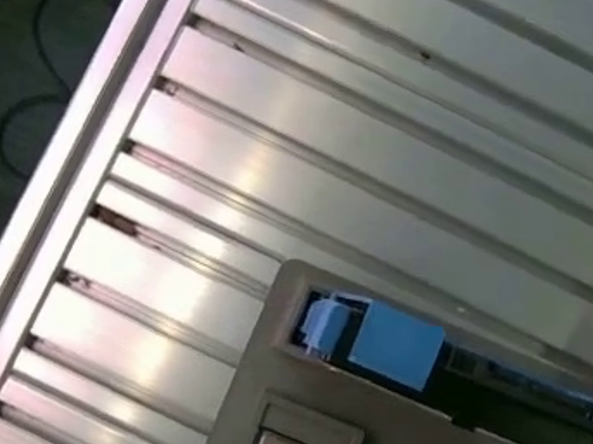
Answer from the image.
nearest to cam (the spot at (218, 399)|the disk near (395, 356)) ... the disk near (395, 356)
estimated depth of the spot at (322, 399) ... 36cm
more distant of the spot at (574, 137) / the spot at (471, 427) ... the spot at (574, 137)
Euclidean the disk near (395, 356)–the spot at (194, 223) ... 19cm
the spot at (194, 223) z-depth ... 38cm
